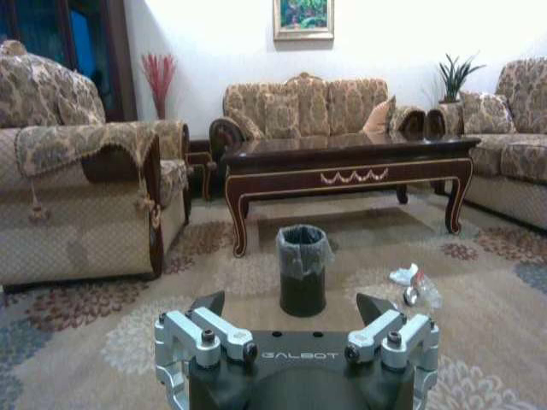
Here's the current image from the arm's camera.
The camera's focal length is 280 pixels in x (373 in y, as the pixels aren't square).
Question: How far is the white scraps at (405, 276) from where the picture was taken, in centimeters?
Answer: 143.2 centimeters, roughly.

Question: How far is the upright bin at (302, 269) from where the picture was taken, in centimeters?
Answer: 119.6 centimeters, roughly.

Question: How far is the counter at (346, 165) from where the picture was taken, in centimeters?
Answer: 177.5 centimeters, roughly.

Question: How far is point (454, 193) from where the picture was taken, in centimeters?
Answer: 187.9 centimeters, roughly.

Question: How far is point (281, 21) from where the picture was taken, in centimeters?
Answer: 348.8 centimeters, roughly.

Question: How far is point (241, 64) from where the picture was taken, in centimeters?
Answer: 353.0 centimeters, roughly.

